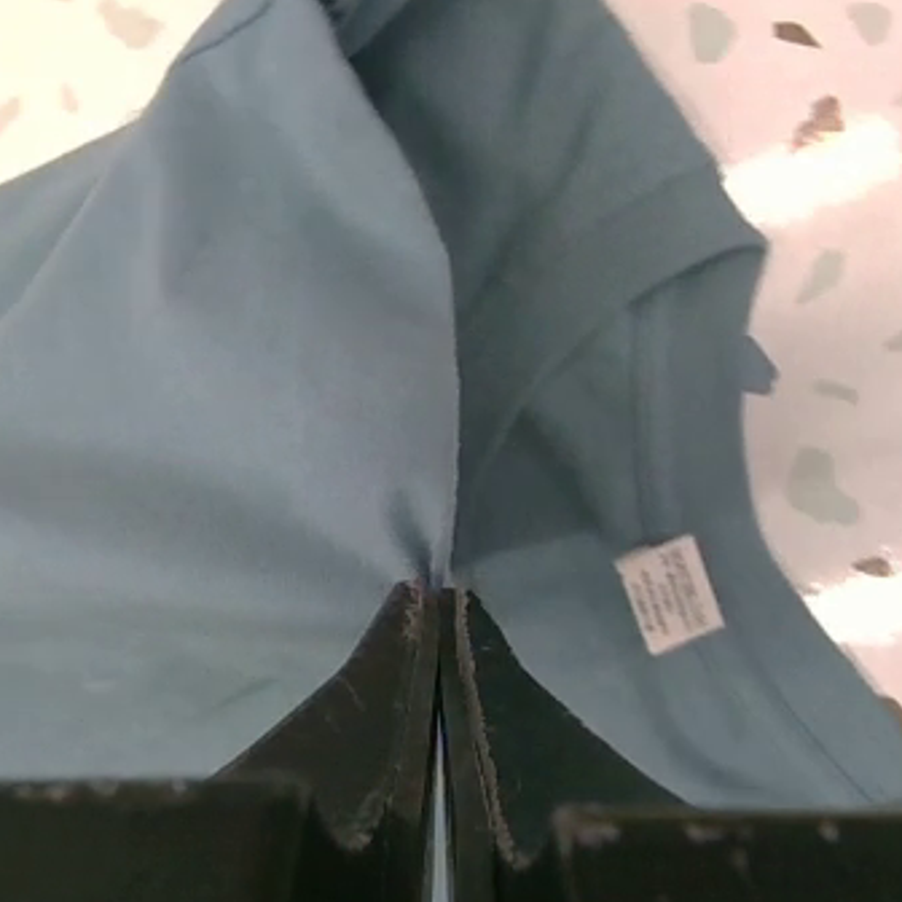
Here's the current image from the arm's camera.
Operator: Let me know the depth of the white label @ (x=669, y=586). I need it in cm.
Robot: 26.8 cm
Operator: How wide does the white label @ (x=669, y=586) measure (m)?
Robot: 0.020 m
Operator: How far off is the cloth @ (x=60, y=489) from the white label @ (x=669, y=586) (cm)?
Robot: 16.0 cm
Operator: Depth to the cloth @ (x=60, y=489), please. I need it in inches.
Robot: 10.9 in
